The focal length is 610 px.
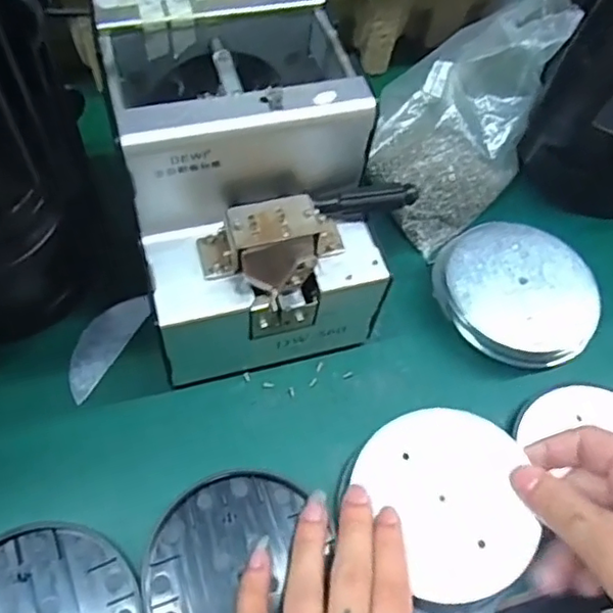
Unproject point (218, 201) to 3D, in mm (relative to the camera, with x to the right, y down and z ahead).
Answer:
(-47, -56, 326)

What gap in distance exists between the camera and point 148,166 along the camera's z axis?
0.922 ft

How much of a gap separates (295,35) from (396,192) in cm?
10.8

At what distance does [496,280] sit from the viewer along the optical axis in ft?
1.271

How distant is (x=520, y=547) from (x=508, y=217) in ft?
0.838

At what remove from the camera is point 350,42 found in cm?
53.3

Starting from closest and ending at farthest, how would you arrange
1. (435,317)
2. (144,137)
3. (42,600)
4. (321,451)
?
1. (144,137)
2. (42,600)
3. (321,451)
4. (435,317)

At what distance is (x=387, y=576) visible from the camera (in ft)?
0.958

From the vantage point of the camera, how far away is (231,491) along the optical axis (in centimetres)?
33.6

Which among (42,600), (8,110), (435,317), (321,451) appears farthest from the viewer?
(435,317)

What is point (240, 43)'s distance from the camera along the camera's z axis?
1.113 ft

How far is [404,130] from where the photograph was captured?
45.5cm

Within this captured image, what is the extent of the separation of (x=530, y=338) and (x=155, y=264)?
0.222 m

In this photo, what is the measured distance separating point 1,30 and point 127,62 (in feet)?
0.408

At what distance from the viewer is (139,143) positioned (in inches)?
10.61

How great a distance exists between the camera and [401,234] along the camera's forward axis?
1.430 ft

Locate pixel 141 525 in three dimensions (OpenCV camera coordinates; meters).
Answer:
(-0.087, 0.116, 0.325)

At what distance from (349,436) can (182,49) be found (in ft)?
0.776

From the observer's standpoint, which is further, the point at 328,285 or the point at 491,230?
the point at 491,230

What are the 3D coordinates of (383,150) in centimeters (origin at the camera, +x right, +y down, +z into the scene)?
(5.6, -11.4, 44.9)

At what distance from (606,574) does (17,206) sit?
308 millimetres

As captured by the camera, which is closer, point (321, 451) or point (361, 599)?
point (361, 599)

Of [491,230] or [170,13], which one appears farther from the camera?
[491,230]
